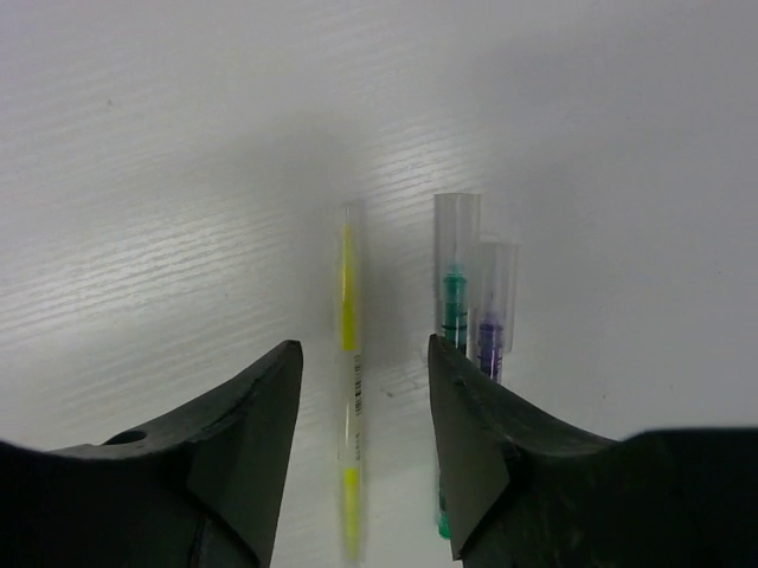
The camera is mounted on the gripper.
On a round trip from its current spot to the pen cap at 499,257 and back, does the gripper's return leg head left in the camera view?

yes

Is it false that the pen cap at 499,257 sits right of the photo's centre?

no

